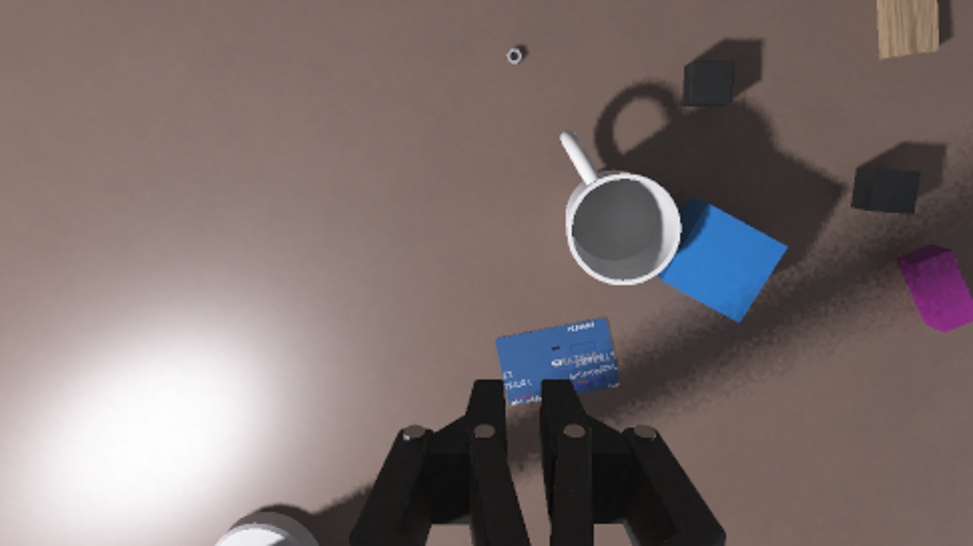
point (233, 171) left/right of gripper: Left
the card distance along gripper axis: 28.4cm
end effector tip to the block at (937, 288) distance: 39.5cm
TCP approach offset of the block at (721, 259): 23.9cm
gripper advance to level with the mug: 30.1cm
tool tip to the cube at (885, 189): 36.8cm
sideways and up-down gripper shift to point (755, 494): 19.5cm right, 25.6cm down
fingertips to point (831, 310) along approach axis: 27.4cm
